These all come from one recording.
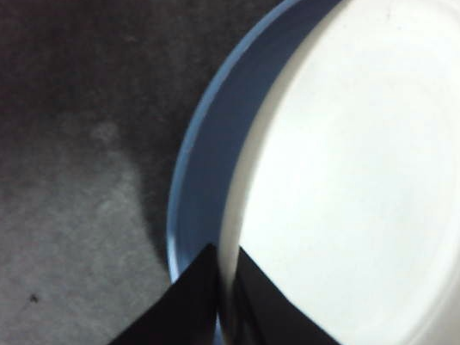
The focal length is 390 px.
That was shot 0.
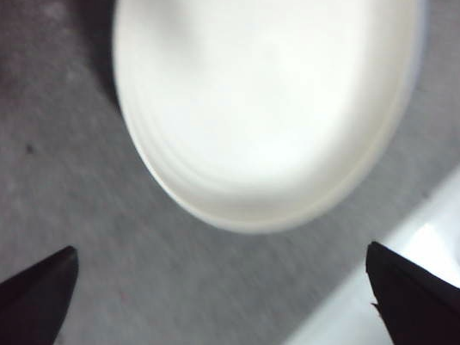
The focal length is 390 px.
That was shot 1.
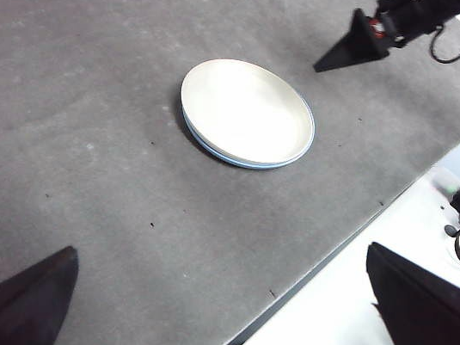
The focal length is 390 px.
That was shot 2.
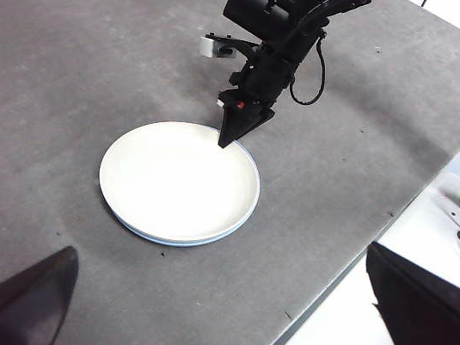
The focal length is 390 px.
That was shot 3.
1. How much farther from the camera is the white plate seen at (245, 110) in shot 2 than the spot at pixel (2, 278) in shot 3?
168mm
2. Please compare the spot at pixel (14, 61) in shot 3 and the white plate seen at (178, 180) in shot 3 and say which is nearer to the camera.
the white plate seen at (178, 180) in shot 3
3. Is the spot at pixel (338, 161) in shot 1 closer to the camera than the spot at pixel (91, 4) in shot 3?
yes
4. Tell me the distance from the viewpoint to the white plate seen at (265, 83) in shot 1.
233mm
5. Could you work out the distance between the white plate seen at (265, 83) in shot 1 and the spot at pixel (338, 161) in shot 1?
82mm
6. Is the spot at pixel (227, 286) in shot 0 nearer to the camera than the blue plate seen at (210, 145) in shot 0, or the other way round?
the spot at pixel (227, 286) in shot 0
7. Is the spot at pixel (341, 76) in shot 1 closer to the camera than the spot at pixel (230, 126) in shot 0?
no
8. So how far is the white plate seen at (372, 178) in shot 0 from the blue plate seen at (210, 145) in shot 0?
65mm
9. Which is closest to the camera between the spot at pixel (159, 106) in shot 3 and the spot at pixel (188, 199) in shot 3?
the spot at pixel (188, 199) in shot 3
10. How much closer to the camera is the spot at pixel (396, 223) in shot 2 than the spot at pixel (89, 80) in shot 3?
87mm
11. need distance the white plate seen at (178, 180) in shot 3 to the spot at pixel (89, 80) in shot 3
249mm
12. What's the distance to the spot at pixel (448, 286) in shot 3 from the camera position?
94mm
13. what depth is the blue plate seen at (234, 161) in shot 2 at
526mm
